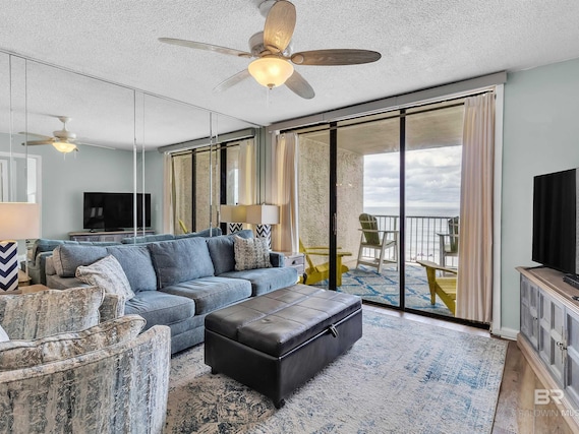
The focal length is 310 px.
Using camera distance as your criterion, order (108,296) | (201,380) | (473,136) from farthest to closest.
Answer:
(473,136) > (201,380) > (108,296)

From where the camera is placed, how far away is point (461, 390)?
2.08 meters

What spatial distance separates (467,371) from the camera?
2321mm

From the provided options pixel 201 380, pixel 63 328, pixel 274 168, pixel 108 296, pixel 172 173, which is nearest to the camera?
pixel 63 328

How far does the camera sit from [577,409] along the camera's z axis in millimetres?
1772

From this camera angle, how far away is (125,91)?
3183mm

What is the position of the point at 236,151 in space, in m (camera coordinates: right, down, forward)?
(-0.81, -0.99, 4.69)

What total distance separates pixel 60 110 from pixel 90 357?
9.75ft

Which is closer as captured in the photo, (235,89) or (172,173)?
(235,89)

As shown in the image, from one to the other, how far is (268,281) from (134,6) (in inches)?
103

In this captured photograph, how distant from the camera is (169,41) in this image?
1.72 m

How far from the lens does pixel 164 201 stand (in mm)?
3737

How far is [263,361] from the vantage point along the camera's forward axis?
185 cm

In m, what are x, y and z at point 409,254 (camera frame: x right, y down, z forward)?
(1.42, 0.45, 3.76)

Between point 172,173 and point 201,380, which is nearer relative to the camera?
point 201,380

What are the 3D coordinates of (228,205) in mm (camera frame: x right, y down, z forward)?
(-905, -165, 4532)

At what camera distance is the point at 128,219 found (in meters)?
3.35

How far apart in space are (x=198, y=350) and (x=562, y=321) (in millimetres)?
2588

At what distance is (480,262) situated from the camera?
3.07m

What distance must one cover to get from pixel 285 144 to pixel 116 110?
88.8 inches

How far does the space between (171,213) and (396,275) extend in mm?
2879

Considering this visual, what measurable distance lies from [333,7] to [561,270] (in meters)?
2.44

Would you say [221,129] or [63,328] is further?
[221,129]
